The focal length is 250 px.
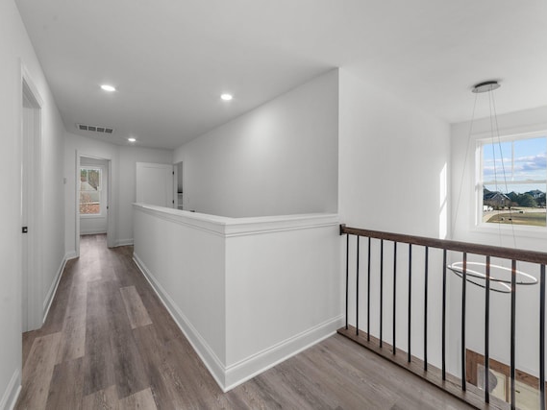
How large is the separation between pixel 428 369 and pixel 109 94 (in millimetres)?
4167

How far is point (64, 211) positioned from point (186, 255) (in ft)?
12.7

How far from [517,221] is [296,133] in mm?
3528

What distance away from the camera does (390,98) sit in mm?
3056

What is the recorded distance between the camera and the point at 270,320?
191cm

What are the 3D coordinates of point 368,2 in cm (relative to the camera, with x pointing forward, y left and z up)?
(161, -60, 128)

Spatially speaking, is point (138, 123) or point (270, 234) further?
point (138, 123)

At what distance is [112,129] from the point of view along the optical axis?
14.8ft

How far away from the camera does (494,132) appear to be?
12.8 ft

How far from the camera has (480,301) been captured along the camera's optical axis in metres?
3.93

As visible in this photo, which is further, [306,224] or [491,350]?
[491,350]

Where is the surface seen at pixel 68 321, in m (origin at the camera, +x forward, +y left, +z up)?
(2.41, 2.00, -1.14)

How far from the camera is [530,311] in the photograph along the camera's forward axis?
3.49 metres

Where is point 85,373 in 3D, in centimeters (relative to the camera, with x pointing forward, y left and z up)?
(171, 131, -116)

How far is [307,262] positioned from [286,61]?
182cm

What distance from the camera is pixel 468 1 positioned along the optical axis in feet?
5.32

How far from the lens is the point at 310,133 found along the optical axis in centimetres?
272

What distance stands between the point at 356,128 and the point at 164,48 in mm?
1901

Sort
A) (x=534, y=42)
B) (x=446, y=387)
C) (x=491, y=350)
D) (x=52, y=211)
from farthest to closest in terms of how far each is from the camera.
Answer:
(x=491, y=350) → (x=52, y=211) → (x=534, y=42) → (x=446, y=387)

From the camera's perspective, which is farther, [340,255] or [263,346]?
[340,255]

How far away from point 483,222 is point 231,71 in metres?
4.33

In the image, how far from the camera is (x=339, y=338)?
2271mm

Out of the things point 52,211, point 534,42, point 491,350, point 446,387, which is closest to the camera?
point 446,387
